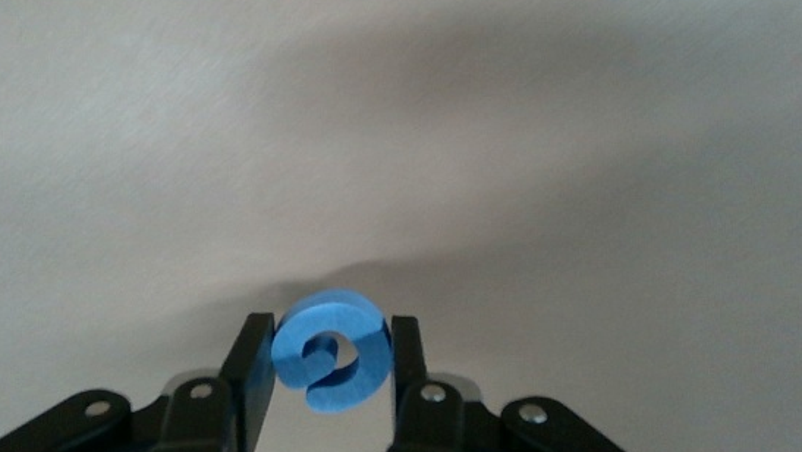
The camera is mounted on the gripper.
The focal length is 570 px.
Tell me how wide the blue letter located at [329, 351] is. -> approximately 3.3 centimetres
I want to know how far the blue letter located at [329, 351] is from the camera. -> approximately 15.6 centimetres
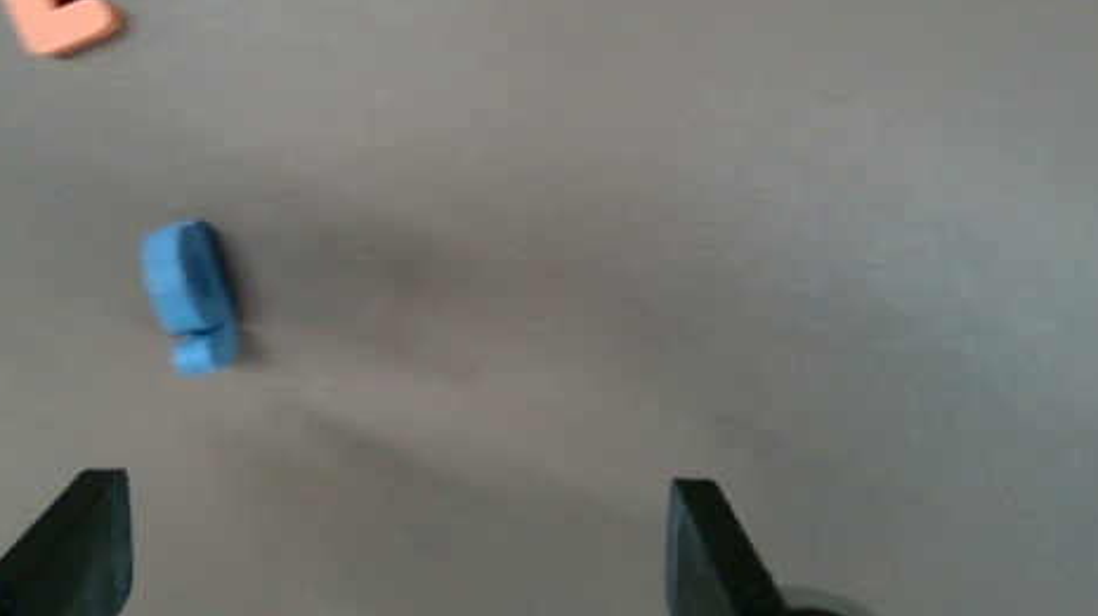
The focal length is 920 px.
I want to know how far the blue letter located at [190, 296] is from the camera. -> approximately 20.0 centimetres
